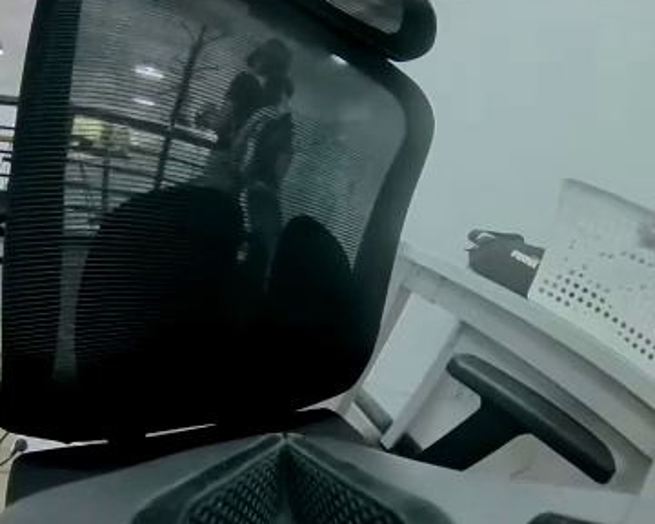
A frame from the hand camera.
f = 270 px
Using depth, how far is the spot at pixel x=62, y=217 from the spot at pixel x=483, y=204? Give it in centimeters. Somewhere around 112.3 cm.
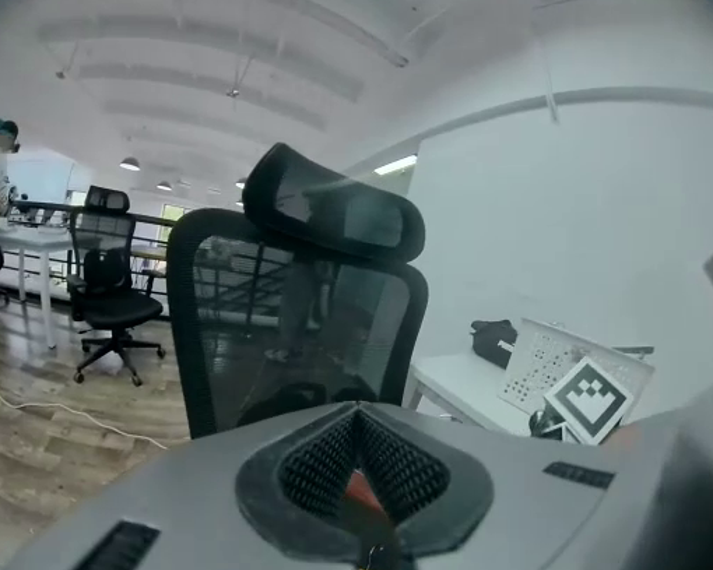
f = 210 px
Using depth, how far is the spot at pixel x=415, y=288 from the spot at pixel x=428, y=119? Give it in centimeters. Somewhere around 171.0 cm.
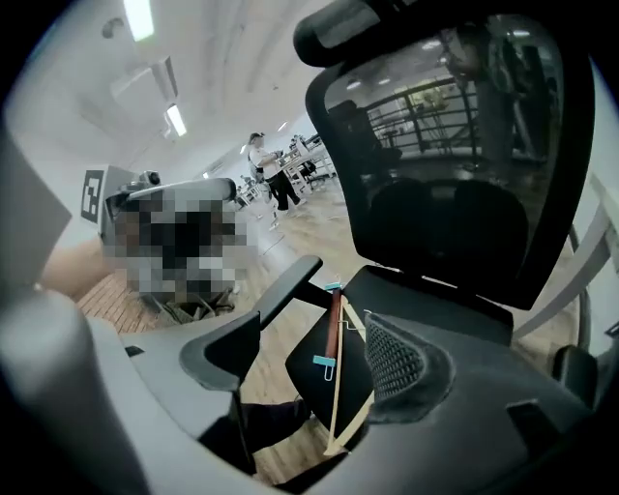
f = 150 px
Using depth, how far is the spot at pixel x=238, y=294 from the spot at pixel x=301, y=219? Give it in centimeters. Somewhere around 149.1 cm.
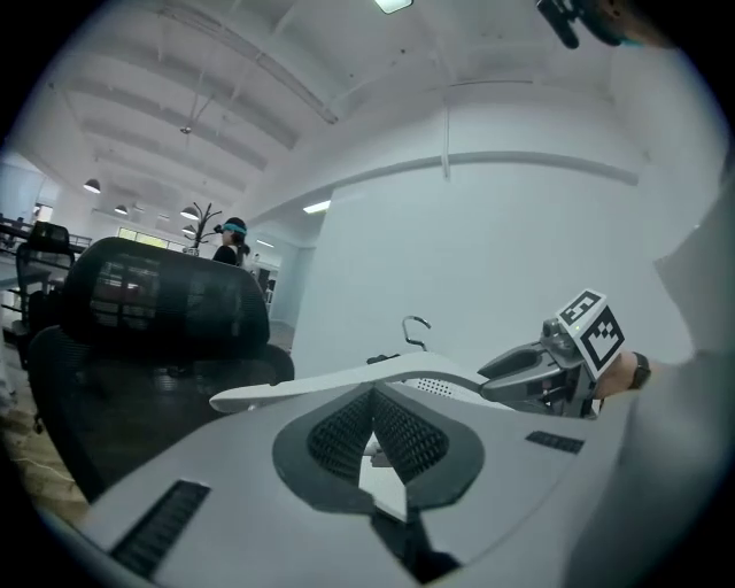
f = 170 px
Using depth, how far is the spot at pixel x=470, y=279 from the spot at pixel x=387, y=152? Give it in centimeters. Somewhere around 118.4 cm.
